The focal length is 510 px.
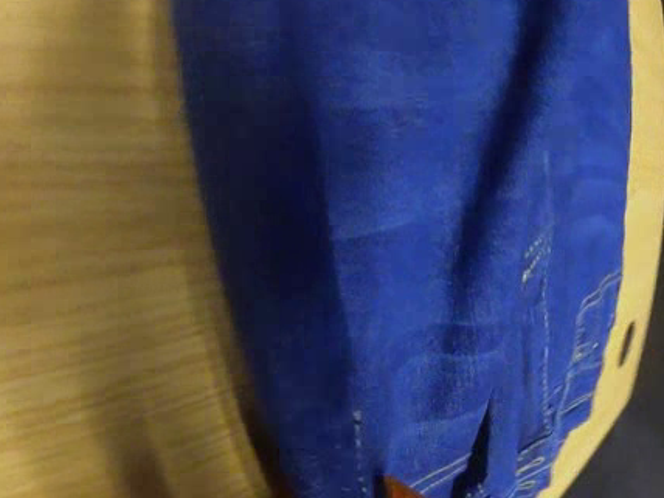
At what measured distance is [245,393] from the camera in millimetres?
106

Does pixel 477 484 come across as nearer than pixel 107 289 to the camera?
No

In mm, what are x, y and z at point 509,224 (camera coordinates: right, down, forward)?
(56, -9, 149)

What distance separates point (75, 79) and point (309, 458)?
0.342ft

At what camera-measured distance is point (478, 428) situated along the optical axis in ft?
0.54

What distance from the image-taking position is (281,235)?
0.326 feet

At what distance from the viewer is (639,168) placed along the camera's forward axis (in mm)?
372

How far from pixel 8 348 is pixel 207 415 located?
0.05 metres

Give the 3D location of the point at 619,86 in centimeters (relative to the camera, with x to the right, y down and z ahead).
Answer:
(17.5, -11.7, 25.3)

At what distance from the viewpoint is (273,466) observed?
11.4 cm

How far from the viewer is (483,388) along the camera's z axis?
0.507 ft

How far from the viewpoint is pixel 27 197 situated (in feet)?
0.23

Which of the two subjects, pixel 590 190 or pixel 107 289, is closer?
pixel 107 289

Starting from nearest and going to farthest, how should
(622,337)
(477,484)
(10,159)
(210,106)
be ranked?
(10,159)
(210,106)
(477,484)
(622,337)

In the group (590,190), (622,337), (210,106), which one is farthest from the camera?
(622,337)

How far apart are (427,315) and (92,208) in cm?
9.5

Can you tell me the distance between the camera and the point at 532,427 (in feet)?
0.66

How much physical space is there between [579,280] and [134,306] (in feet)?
0.74

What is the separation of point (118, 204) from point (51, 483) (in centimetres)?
6.2

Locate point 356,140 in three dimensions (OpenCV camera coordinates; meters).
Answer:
(0.005, -0.028, 0.109)

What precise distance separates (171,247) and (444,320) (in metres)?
0.09

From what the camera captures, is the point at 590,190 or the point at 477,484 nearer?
the point at 477,484

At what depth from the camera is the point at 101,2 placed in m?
0.07
